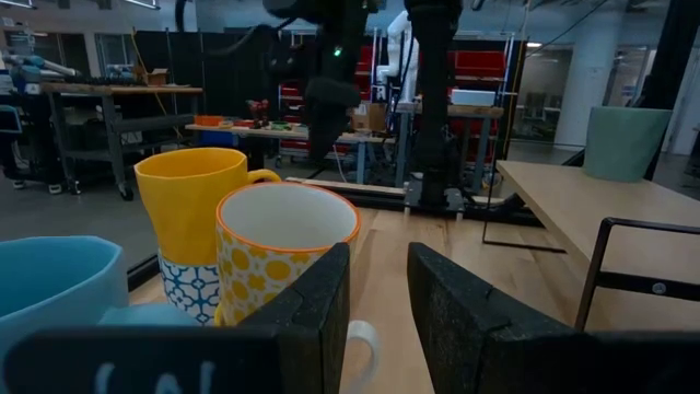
Question: Were the blue mug at (69, 296) and the handle at (361, 329) swapped, would the camera then see the handle at (361, 329) to the right or left of the blue mug at (69, 296)? Answer in JSON.
Answer: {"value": "left"}

Question: A guess about which side of the handle at (361, 329) the blue mug at (69, 296) is on turned out incorrect. Which side was guessed, right or left? Answer in JSON.
Answer: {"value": "right"}

